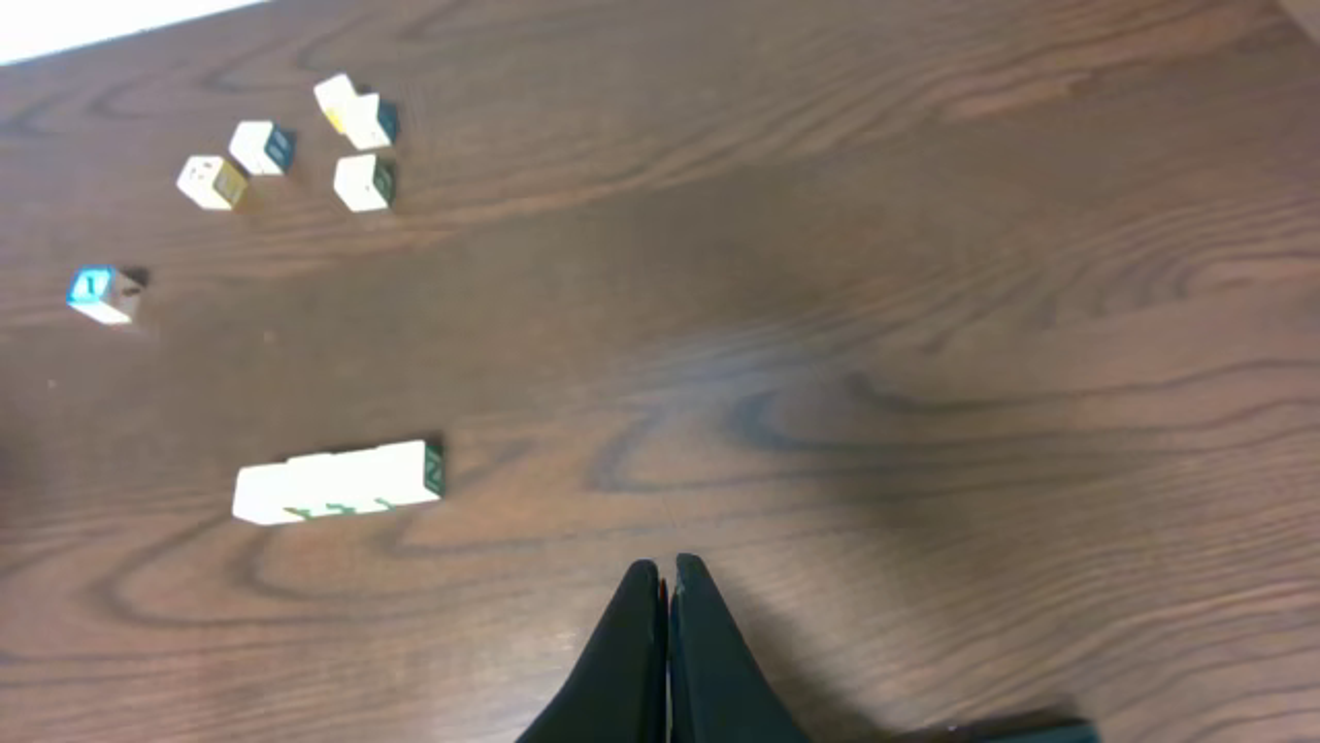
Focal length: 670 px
Suppose the picture is shown in a mirror. Does the blue-faced cube near (368, 114) then appear on the right?
=> Yes.
Compared with the block near (104, 289), which side edge of the frame is the blue-faced cube near (368, 114) closer to, right or left?
=> Right.
If someone accidentally deleted half the image and the block near (104, 289) survived, which half went, left or right?
=> Right.
